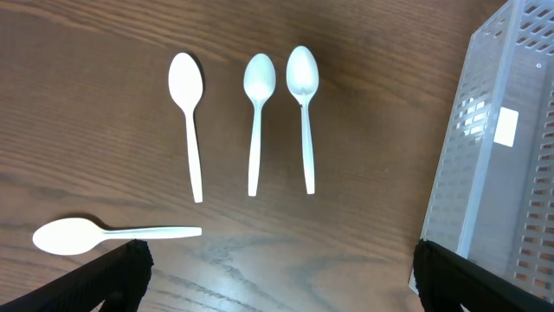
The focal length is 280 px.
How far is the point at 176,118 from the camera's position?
32.5cm

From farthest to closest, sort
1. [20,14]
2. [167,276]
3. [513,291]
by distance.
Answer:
[20,14] → [167,276] → [513,291]

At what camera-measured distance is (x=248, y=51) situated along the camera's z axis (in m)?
0.34

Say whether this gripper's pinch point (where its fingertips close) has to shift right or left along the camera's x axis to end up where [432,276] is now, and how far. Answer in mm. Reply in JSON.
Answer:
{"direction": "right", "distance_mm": 46}

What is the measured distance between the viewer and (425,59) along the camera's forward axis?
34.5cm

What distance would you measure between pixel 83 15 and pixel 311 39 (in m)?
0.28

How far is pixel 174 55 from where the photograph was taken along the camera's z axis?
33.5 cm

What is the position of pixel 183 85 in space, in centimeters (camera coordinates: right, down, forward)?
(-11.0, -8.1, 32.0)

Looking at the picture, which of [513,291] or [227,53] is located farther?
[227,53]

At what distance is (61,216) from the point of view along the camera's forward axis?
306mm

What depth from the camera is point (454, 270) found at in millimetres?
73

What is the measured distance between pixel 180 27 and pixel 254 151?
178mm

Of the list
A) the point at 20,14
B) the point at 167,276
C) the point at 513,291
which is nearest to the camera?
the point at 513,291

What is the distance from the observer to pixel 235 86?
1.089 ft

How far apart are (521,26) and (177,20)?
1.314ft

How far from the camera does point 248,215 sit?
31.3 centimetres

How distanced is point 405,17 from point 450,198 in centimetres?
22.8

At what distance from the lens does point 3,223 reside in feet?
1.00

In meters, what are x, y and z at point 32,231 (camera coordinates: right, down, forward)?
(-0.269, 0.082, 0.304)

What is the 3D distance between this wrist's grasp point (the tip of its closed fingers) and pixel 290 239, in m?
0.22

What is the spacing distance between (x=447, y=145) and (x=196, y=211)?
0.963 feet

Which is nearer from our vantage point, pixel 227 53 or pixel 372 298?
pixel 372 298

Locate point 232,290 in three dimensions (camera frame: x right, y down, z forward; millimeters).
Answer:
(-50, 145, 302)

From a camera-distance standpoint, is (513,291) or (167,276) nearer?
(513,291)

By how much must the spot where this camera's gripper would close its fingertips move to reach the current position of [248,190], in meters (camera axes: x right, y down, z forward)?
(-0.033, 0.004, 0.222)

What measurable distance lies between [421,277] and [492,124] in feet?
0.74

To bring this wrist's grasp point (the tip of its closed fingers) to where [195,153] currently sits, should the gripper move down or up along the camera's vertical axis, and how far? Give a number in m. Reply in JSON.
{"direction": "up", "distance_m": 0.037}
